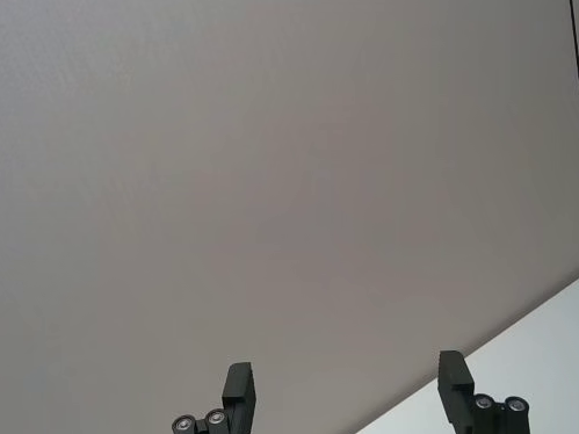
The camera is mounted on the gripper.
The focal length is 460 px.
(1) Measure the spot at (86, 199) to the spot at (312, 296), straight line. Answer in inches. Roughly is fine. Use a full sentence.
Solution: Measured point to point, the spot at (86, 199) and the spot at (312, 296) are 7 in apart.
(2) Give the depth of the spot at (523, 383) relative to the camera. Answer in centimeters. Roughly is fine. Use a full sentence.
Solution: From where the picture was taken, the spot at (523, 383) is about 39 cm away.
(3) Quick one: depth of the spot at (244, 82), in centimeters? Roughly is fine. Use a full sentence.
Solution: Looking through the camera, the spot at (244, 82) is about 33 cm away.
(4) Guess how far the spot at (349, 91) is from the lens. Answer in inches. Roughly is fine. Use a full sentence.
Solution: The estimated depth of the spot at (349, 91) from the camera is 14 in.
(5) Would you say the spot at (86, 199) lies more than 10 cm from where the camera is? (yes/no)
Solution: yes
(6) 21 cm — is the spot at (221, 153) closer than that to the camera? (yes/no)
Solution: no
